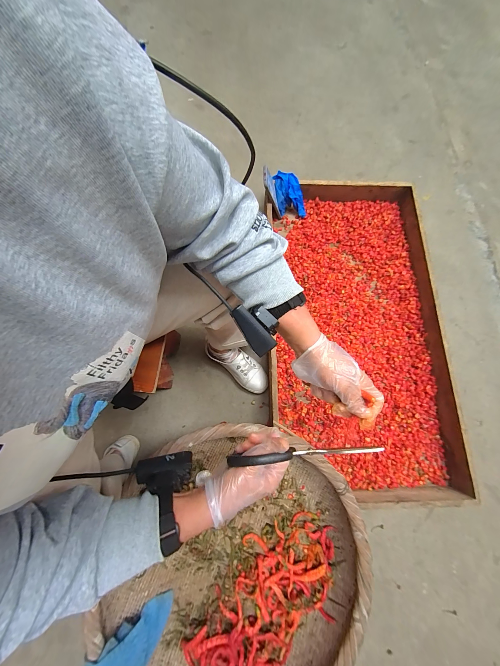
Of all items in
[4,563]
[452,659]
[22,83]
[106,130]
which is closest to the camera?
[22,83]

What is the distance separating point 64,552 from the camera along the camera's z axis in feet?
0.733

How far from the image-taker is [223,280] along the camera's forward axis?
0.299 metres

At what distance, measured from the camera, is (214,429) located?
47.9 centimetres

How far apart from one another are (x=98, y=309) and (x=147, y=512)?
0.234 metres

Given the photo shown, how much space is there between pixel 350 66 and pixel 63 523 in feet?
5.635

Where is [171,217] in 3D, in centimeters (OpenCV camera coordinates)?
(-7.2, -10.6, 21.1)

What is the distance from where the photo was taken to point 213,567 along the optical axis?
0.502 m

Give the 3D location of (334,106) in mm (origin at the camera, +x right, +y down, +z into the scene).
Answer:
(346, -930, 945)

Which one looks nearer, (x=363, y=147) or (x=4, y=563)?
(x=4, y=563)

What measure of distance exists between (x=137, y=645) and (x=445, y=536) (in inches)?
30.30

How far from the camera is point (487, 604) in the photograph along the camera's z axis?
59.3 cm

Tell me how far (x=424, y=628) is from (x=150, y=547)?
0.832m

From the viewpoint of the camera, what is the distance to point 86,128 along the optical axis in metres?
0.121

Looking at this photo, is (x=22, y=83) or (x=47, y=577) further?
(x=47, y=577)

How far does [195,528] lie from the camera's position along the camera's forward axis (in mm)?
260

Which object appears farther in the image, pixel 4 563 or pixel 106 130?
pixel 4 563

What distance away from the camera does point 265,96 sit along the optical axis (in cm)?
104.5

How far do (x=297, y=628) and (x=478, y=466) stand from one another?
25.11 inches

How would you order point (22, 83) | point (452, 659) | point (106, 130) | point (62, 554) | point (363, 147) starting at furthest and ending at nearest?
point (363, 147)
point (452, 659)
point (62, 554)
point (106, 130)
point (22, 83)

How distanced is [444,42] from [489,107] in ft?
1.400

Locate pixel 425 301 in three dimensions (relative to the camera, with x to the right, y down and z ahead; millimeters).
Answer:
(540, -95, 707)

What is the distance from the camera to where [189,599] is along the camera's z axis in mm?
490
